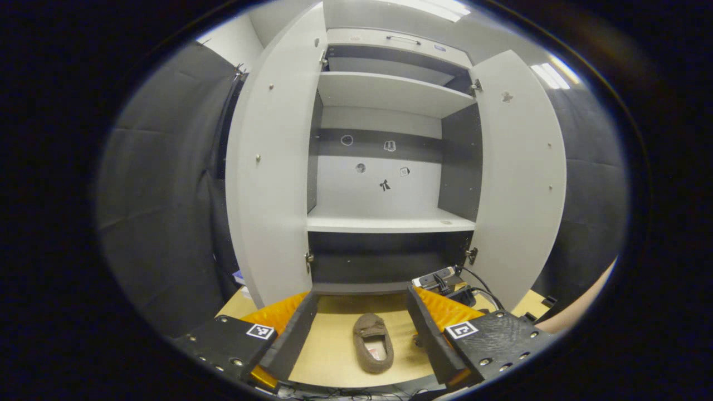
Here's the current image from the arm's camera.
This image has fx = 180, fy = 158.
In this image, is the point at (358, 246) over 10 inches away from the camera?
yep
Please determine how far apart the point at (358, 246) and the point at (467, 223) are.
about 16.2 inches
How far into the scene is the point at (467, 223), counting from the camera?
about 17.7 inches
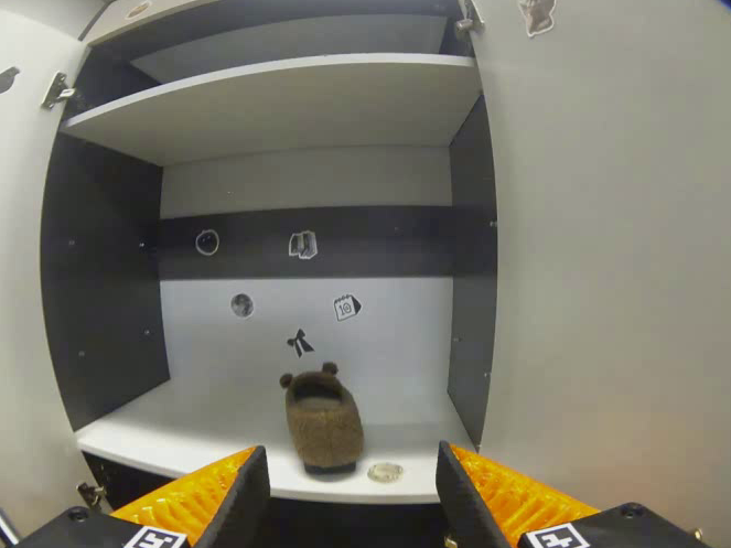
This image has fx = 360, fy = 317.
In this image, is the point at (310, 387) over 7.4 inches away from the camera?
yep
Please determine how far apart the point at (470, 266) and the point at (451, 57) are.
about 11.0 inches
How far into the scene is the point at (131, 401), counting from the camera?
about 17.0 inches
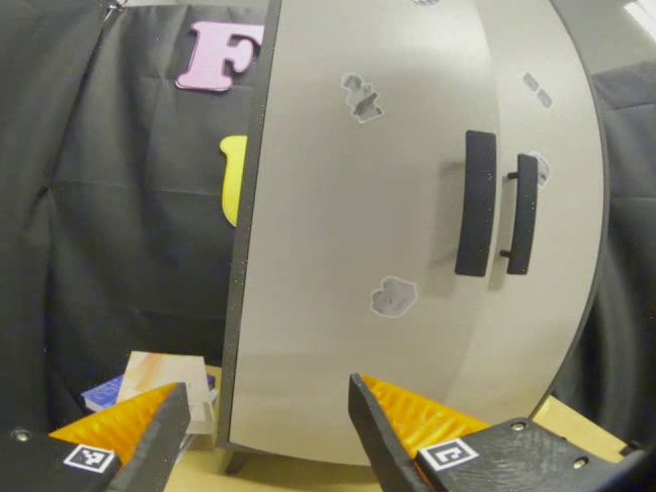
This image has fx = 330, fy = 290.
In this image, is the point at (18, 329) over 9 inches away from the camera?
yep
Please determine how far apart the point at (135, 425) and the point at (18, 329) are.
about 32.4 inches
How far into the scene is the point at (72, 139), counting from the camera?
about 24.8 inches
